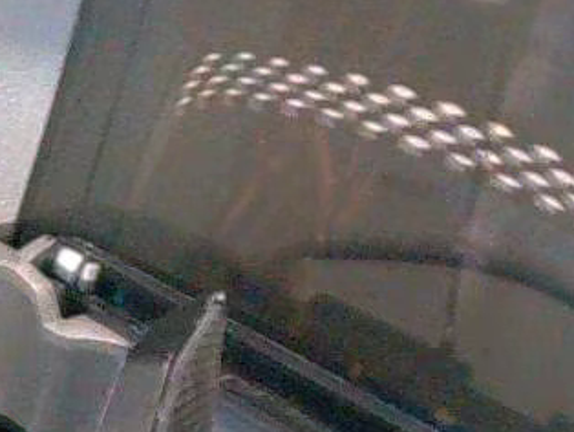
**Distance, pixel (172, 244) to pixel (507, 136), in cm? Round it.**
Pixel (507, 136) lies at a distance from pixel (172, 244) of about 18 cm.

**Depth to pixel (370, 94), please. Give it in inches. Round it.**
From where the picture was taken, pixel (370, 94) is about 13 in away.

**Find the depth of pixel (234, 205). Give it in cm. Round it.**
The camera is separated from pixel (234, 205) by 37 cm.

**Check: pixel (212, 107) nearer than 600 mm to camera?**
yep

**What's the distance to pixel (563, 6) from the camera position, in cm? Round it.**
The distance between the lens and pixel (563, 6) is 29 cm.

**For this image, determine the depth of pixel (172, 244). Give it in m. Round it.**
From the lens, pixel (172, 244) is about 0.39 m away.

